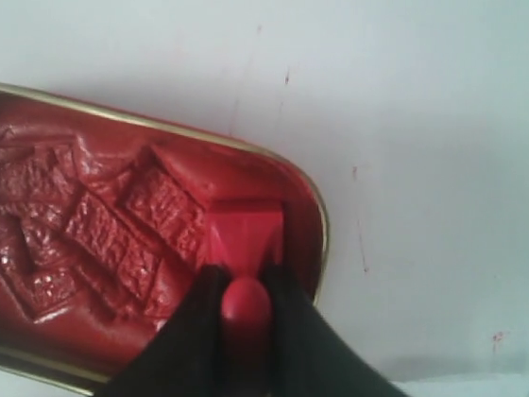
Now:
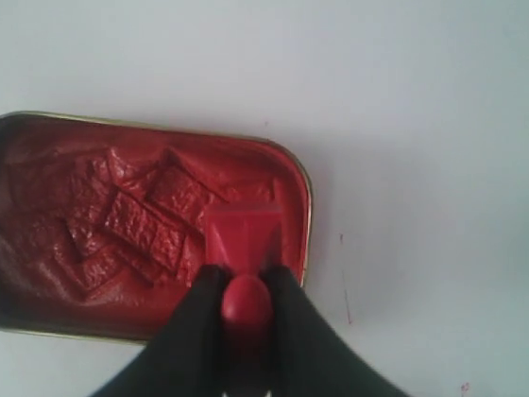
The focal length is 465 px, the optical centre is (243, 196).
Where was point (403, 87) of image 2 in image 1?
out of view
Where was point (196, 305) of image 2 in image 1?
on the gripper
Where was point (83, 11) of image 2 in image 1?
out of view
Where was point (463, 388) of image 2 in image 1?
[495, 338]
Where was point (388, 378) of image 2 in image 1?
[409, 331]
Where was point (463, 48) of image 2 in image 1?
out of view
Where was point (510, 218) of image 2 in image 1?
out of view
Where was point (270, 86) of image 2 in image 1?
out of view
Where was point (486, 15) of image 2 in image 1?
out of view
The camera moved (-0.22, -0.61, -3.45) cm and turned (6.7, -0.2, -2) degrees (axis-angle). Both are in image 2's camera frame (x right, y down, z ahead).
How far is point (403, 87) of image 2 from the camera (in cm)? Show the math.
In image 1: out of view, so can't triangulate
Depth by eye ≈ 20.0 cm
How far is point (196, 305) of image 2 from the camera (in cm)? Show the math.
In image 1: it moves with the camera, so can't triangulate
Depth by eye ≈ 10.3 cm
